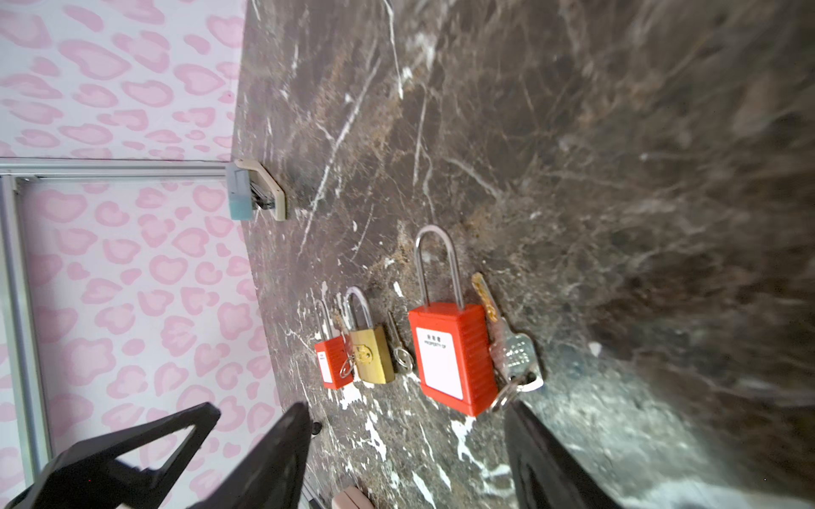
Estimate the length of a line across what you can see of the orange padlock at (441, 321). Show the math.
Physical span ≈ 4.0 cm
Endpoints: (411, 327), (484, 315)
Apparent span = √((484 − 411)² + (327 − 315)²) = 74 px
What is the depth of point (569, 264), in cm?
10.6
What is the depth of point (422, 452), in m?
0.209
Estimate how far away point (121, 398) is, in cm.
59.9
